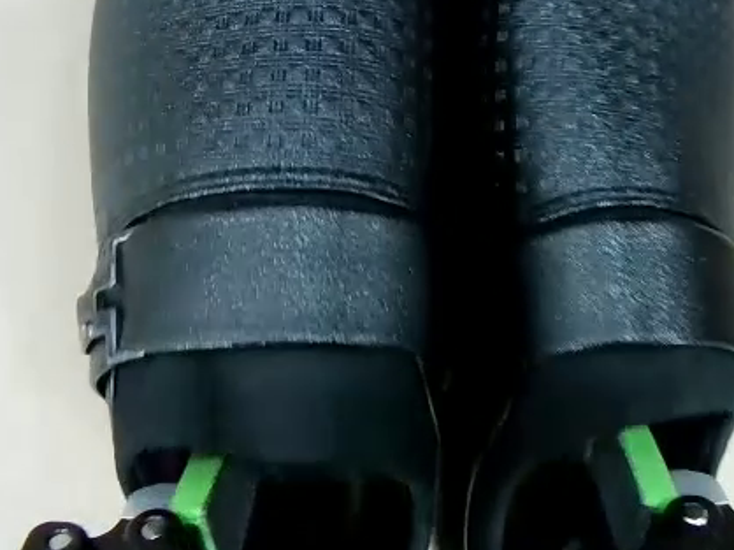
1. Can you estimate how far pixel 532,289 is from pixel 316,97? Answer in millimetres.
My estimate is 48 mm.
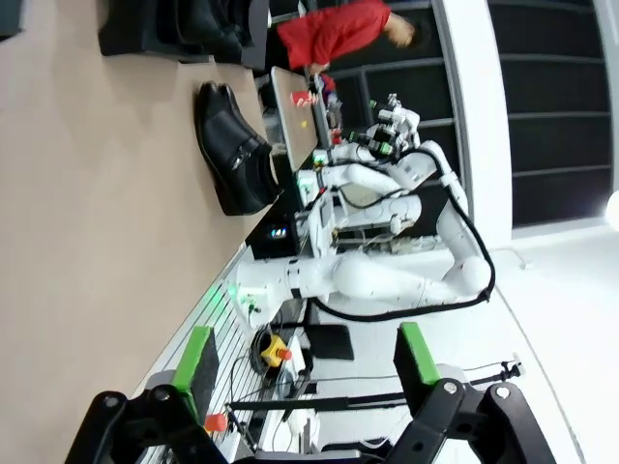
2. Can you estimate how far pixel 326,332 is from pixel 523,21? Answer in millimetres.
My estimate is 4435 mm.
